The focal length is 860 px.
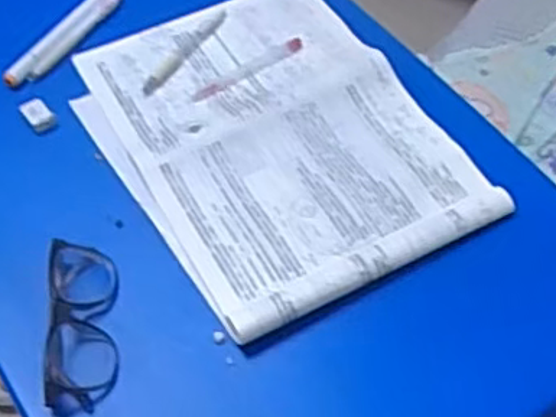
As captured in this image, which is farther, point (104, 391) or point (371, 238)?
point (371, 238)

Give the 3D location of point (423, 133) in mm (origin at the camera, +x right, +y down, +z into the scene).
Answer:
(135, -69, 796)

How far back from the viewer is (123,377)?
66.1cm

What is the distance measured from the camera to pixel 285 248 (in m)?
0.716

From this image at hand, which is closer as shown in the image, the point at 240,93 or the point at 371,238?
the point at 371,238

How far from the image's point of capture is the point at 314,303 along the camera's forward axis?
2.188ft

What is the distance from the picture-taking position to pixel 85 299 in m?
0.700

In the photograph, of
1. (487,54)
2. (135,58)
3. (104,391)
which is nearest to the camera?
(104,391)

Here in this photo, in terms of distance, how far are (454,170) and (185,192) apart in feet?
0.785

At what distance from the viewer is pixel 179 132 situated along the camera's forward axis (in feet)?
2.635

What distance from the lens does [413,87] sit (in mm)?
840

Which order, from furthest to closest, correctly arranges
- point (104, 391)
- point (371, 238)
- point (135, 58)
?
point (135, 58) > point (371, 238) > point (104, 391)

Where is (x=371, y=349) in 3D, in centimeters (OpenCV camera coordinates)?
(7.5, 11.3, 67.8)

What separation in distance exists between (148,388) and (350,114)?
1.058ft

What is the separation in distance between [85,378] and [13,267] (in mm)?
127

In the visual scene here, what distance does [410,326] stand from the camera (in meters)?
0.685

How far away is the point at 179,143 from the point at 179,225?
0.093 meters

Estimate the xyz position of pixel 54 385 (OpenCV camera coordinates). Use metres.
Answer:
(-0.169, 0.134, 0.648)

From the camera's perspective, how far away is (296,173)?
0.770 metres

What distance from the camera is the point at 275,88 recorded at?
83.6cm

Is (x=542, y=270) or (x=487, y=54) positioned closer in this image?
(x=542, y=270)

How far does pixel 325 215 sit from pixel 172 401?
0.205 meters

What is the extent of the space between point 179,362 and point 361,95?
318 mm
